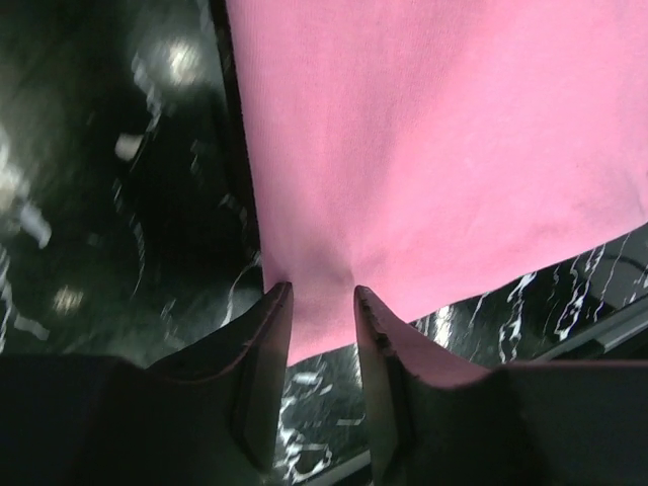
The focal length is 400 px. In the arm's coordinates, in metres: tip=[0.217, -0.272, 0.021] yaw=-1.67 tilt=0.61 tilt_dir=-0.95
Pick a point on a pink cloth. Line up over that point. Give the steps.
Pink cloth: at (447, 147)
Spot straight below the gripper: (310, 287)
Error right in the picture ~ 0.059 m
Error up in the picture ~ 0.049 m
Picture right, in the arm's axes = (cos(yaw), sin(yaw)) = (cos(-1.67), sin(-1.67)) = (-0.099, -0.995)
Picture up, in the arm's axes = (-sin(yaw), cos(yaw)) = (0.995, -0.099)
Move = error right * picture right + error up * picture up = 0.059 * (-0.099, -0.995) + 0.049 * (0.995, -0.099) = (0.043, -0.064) m
Goal = tip + move = (0.217, -0.272) + (0.043, -0.064) = (0.260, -0.336) m
Length of the move = sqrt(0.043**2 + (-0.064)**2) = 0.077 m
Lined up to begin with (within 0.02 m)? 0.077 >= 0.02, so no
